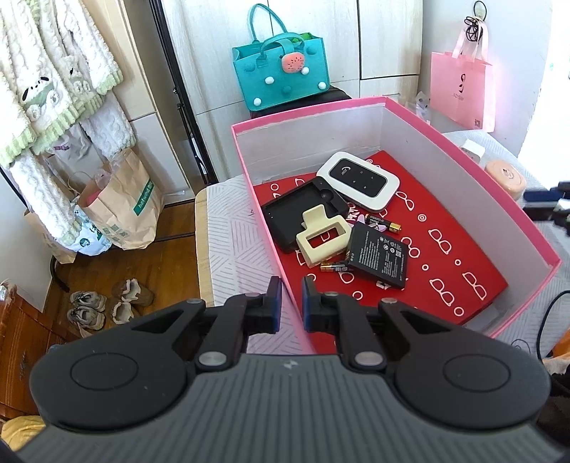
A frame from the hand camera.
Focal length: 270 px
1. Camera-to-white-and-black pocket router at pixel (358,185) range (centimetres)?
Approximately 31.1 cm
2. Figure out whether the pink box at pixel (403,118) or the point at (159,106) is nearer the camera.
The pink box at pixel (403,118)
3. Which lies at the greater depth: the point at (441,385) or the flat battery pack at pixel (378,255)?
The flat battery pack at pixel (378,255)
4. What's the spatial distance between the flat battery pack at pixel (378,255) and the pink box at pixel (403,118) (centimetres)?
Approximately 17.8 cm
5. The point at (388,111) and the white-and-black pocket router at pixel (358,185): distance (centimetres)?
Approximately 11.0 cm
6. Guess how far the point at (171,33) is from the lens. Measure in centimetres.
Approximately 68.2 cm
7. the point at (475,287) further than 33 cm from cam
No
